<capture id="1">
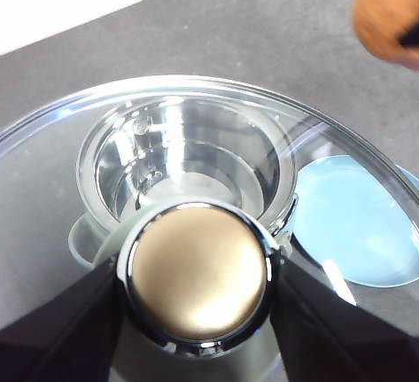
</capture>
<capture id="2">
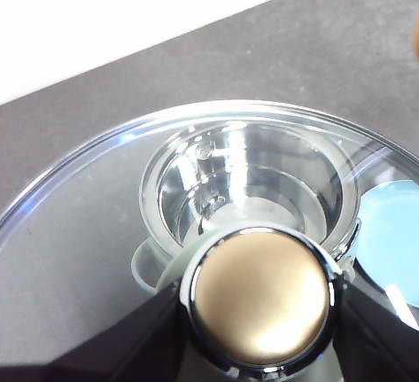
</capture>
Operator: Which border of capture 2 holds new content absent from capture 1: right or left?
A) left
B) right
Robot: A
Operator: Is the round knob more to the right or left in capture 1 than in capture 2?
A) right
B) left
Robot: B
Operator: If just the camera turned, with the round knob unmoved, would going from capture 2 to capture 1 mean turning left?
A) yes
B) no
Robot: B
